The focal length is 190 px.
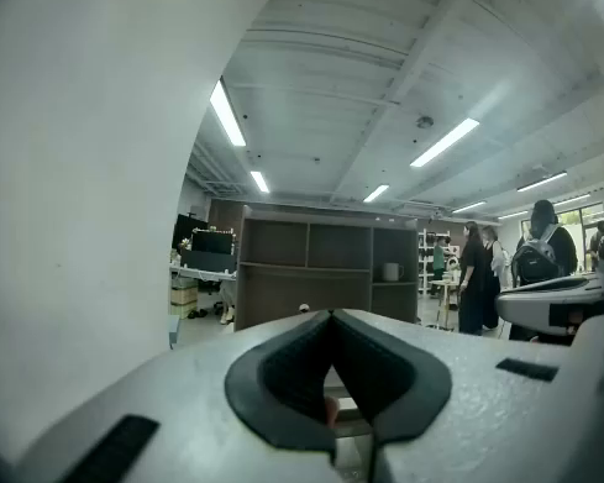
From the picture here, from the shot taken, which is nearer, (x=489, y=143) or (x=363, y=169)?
(x=489, y=143)

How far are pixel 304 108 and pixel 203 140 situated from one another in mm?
1983

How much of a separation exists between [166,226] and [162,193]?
0.108 m

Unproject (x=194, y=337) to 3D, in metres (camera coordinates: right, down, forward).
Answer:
(-1.335, 1.202, 2.087)

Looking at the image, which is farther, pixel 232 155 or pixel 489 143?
pixel 232 155

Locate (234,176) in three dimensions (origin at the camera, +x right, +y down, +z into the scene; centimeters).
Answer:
(-167.0, -154.8, 425.9)

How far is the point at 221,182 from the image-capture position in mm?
4147

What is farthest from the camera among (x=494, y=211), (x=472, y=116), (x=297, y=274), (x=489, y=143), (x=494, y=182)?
(x=494, y=211)

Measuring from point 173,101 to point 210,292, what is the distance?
4.303 metres

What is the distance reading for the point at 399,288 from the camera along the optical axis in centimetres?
96.5

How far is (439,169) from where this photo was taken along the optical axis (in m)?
2.999

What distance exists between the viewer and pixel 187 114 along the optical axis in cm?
50.9

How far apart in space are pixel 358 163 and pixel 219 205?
3434 mm

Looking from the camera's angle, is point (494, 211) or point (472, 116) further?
point (494, 211)

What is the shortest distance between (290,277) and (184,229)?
3956mm

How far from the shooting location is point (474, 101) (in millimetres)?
1258

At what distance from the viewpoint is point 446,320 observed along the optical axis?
7.344 feet

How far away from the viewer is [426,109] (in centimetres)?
163.6

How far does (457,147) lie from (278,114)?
114.02 inches

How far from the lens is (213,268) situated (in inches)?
99.47

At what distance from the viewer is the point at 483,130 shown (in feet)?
5.358

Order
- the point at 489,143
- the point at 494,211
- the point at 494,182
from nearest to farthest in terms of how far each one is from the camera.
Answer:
the point at 489,143
the point at 494,182
the point at 494,211

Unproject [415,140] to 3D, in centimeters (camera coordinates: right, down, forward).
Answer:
(173.5, -154.9, 228.8)
